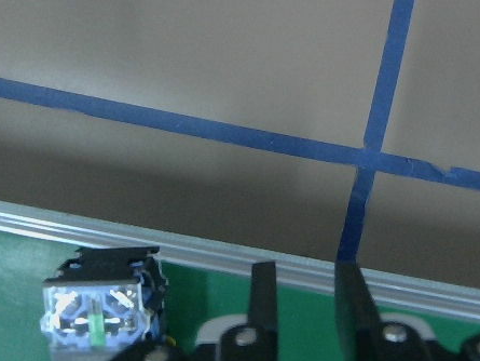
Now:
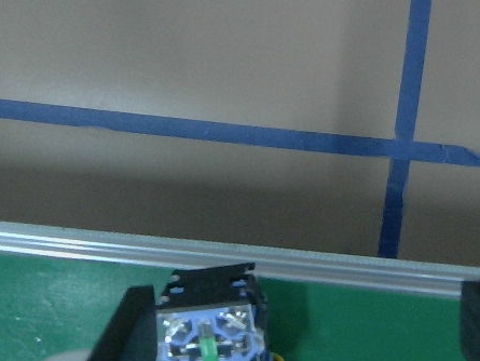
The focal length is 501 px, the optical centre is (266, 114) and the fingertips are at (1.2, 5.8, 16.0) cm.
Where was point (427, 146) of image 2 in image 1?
[393, 158]
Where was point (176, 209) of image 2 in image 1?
[140, 198]
